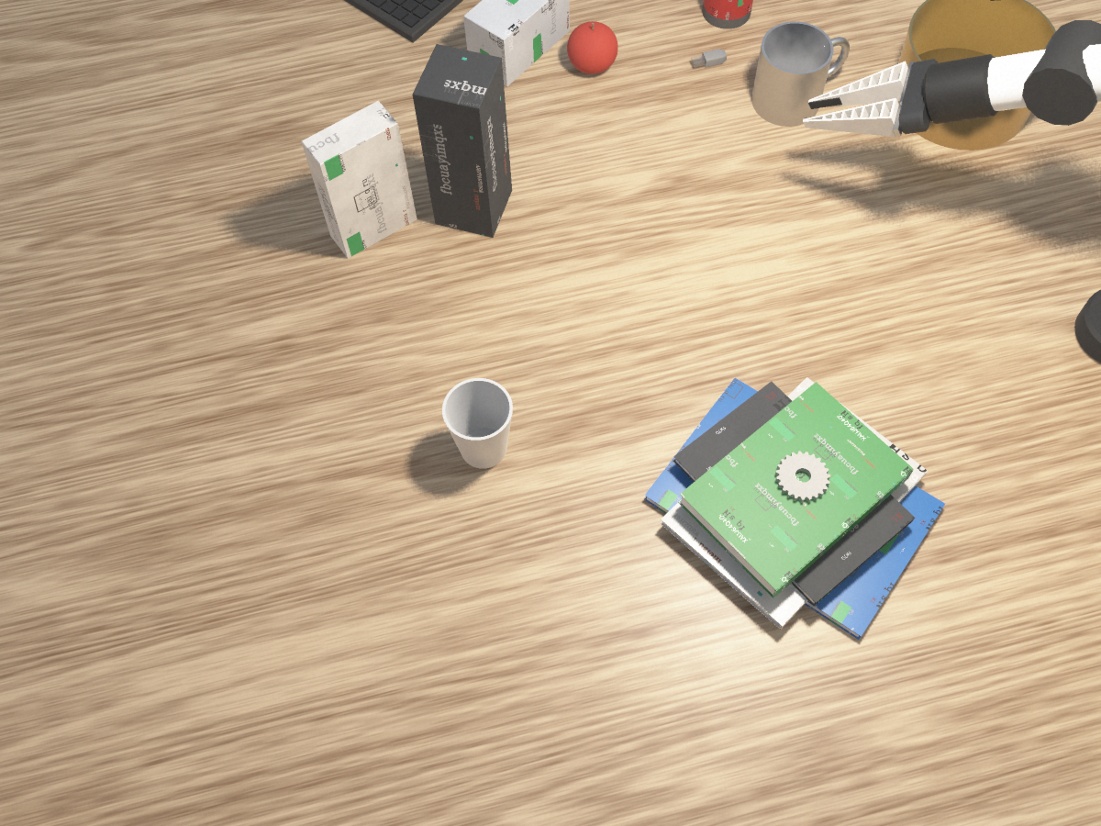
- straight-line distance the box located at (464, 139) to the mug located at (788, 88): 0.4 m
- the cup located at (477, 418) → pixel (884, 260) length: 0.5 m
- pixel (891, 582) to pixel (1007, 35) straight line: 0.7 m
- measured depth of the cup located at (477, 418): 1.2 m
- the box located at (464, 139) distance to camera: 1.2 m
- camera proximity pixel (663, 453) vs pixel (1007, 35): pixel (663, 453)
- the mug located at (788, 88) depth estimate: 1.3 m
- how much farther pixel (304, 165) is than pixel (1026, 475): 0.2 m
